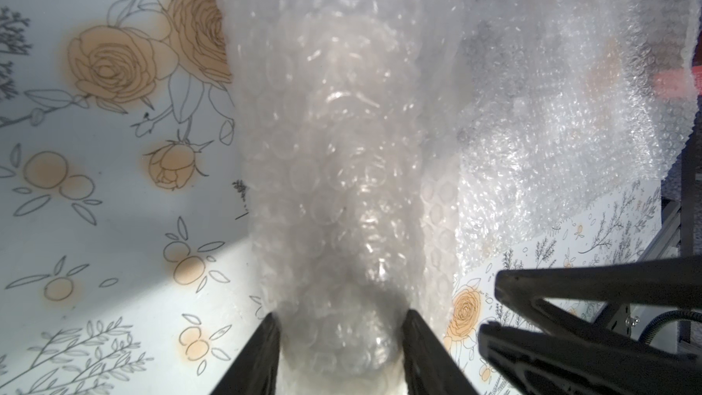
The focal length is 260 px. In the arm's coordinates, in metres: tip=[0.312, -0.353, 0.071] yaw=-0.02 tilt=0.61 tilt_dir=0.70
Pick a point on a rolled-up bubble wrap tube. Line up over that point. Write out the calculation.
Rolled-up bubble wrap tube: at (462, 92)
Going straight down, the gripper lands at: (337, 322)
Error right in the picture ≈ 0.119 m
Error up in the picture ≈ 0.095 m
Picture right, in the arm's axes = (cos(yaw), sin(yaw)) = (cos(-0.02), sin(-0.02)) = (1.000, -0.020)
Picture up, in the arm's axes = (-sin(yaw), cos(yaw)) = (0.020, 1.000)
Move = error right × picture right + error up × picture up = 0.119 × (1.000, -0.020) + 0.095 × (0.020, 1.000) = (0.121, 0.093) m
New position = tip + move = (0.312, -0.353) + (0.121, 0.093) = (0.433, -0.260) m
Length of the move = √(0.121² + 0.093²) = 0.153 m
Already lined up (within 0.02 m)? 0.153 ≥ 0.02, so no
